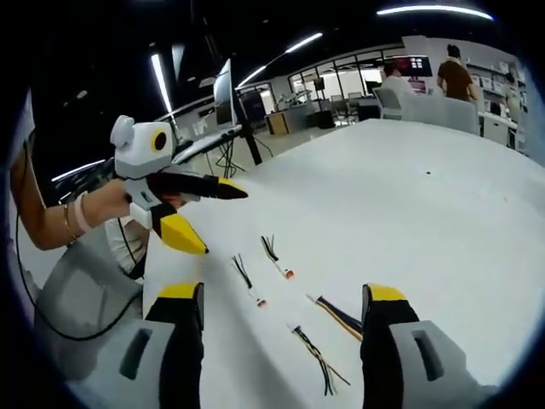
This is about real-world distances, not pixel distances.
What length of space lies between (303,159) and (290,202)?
9.29 inches

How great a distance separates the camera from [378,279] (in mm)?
162

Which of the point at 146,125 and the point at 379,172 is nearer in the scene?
the point at 146,125

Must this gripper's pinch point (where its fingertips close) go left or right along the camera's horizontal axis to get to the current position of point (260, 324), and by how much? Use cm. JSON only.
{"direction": "left", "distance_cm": 3.1}

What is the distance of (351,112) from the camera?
386.9 centimetres

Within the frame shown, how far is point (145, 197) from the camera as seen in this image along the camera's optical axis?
0.146 m

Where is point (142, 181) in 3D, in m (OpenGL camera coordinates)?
(-0.153, 0.029, -0.160)

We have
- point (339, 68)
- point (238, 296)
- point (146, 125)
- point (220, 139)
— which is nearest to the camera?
point (146, 125)

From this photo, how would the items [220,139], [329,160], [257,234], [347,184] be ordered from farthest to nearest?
[220,139], [329,160], [347,184], [257,234]

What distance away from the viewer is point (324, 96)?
14.118ft

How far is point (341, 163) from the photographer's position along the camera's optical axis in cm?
43.5

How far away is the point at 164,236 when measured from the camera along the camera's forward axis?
12.5cm

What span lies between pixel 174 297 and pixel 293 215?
0.819 feet

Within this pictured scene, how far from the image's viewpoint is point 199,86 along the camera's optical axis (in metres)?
3.938

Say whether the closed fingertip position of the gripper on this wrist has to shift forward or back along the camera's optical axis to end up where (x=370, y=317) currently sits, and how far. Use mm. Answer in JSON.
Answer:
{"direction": "back", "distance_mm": 58}

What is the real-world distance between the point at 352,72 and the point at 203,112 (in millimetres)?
4568

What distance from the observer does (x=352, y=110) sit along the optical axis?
3.793 meters

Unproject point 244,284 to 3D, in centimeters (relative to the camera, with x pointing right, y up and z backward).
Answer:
(-4.3, -9.9, -21.5)

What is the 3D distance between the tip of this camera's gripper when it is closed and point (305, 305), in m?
0.065

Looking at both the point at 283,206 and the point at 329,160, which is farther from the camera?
the point at 329,160

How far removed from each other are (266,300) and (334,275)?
0.082m

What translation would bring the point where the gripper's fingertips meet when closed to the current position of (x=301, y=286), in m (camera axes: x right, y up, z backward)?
(0.016, -0.035, -0.062)

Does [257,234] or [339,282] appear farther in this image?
[257,234]

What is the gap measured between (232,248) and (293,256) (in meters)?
0.109

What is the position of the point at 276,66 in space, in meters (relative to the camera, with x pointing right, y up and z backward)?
(-0.060, 4.497, -4.427)

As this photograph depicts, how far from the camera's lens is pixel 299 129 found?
4537mm

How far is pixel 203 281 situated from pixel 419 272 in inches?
11.27
